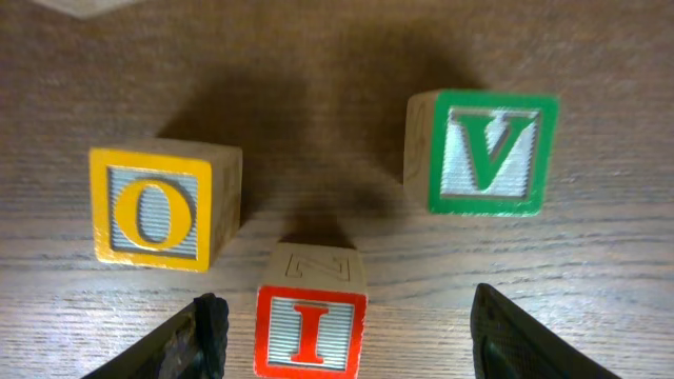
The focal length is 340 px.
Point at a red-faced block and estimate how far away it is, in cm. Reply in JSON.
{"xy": [312, 294], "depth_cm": 9.1}
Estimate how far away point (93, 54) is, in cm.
10.6
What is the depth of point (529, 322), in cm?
7.0
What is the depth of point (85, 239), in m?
0.120
